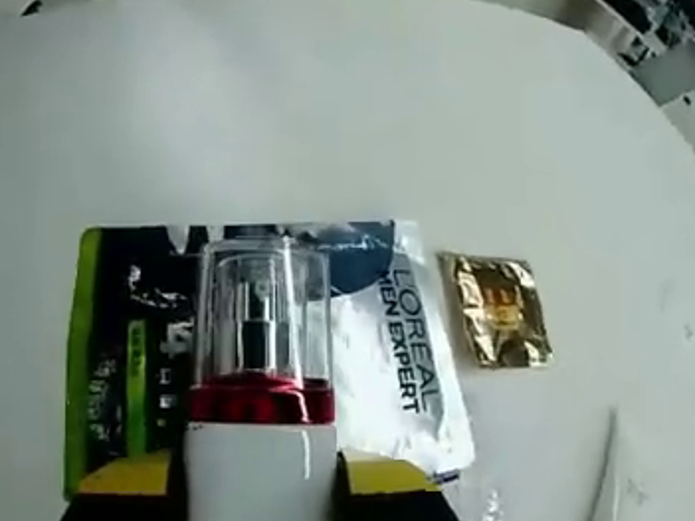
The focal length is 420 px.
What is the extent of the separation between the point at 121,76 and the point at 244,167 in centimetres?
11.5

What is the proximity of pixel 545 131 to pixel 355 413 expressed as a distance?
31.2 cm

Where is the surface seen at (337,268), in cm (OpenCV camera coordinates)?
(-0.4, 0.3, 18.6)

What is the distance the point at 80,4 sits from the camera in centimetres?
26.3

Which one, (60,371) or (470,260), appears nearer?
(60,371)

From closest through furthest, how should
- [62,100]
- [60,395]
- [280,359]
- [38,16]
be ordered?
[280,359]
[60,395]
[62,100]
[38,16]

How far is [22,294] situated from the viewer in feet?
0.45

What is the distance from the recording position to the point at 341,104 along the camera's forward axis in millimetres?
263

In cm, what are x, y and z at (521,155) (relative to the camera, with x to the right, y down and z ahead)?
(13.9, -8.0, 30.1)

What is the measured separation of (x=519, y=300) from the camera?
0.22m

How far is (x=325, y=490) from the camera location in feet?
0.30

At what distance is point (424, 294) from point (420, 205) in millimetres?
60

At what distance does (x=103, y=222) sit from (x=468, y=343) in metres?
0.18

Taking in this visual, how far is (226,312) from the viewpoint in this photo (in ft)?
0.34

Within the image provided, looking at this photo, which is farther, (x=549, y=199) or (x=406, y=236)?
(x=549, y=199)

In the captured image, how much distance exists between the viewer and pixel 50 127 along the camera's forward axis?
0.609ft

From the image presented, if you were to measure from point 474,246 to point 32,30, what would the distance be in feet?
1.20

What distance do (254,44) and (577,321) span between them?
11.39 inches

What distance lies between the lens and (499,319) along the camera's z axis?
8.15 inches

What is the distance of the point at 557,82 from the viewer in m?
0.43

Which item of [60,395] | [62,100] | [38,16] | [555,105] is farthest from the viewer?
[555,105]

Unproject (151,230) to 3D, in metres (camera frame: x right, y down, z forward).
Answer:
(-0.086, -0.014, 0.171)

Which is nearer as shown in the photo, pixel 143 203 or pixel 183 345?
pixel 183 345
